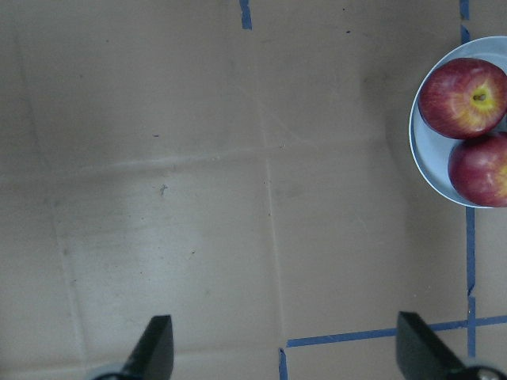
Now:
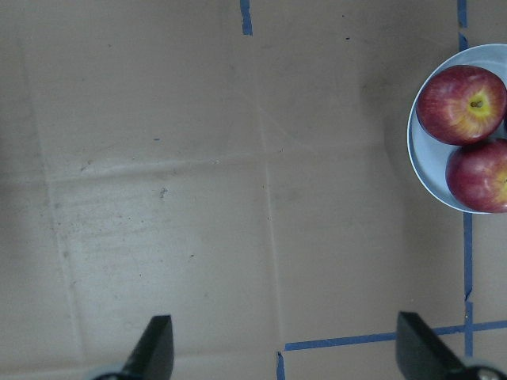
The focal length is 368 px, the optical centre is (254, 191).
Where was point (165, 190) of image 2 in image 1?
[165, 187]
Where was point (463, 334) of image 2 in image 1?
[465, 329]
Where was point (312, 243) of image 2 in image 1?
[314, 239]
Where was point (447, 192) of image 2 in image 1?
[450, 187]
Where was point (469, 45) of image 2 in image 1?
[471, 38]
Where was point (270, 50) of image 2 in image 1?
[270, 44]
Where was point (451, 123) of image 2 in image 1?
[453, 116]
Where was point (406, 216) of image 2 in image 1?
[408, 211]
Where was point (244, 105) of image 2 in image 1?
[244, 100]
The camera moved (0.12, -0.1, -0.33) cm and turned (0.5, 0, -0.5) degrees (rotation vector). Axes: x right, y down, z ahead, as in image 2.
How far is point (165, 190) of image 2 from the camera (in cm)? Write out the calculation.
In image 1: (165, 187)
Lens distortion: small
With the camera's turn undone = (165, 187) rotated by (-0.5, 0, 0.5) degrees = (165, 189)
Parallax in y = 189 - 190 = -1 px, too small to triangulate
Estimated depth ≈ 42.8 cm
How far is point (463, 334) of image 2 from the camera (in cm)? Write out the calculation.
In image 1: (465, 329)
Lens distortion: small
With the camera's turn undone = (465, 329) rotated by (-0.5, 0, 0.5) degrees = (464, 335)
Parallax in x = 464 - 463 = 1 px, too small to triangulate
Estimated depth ≈ 46.0 cm
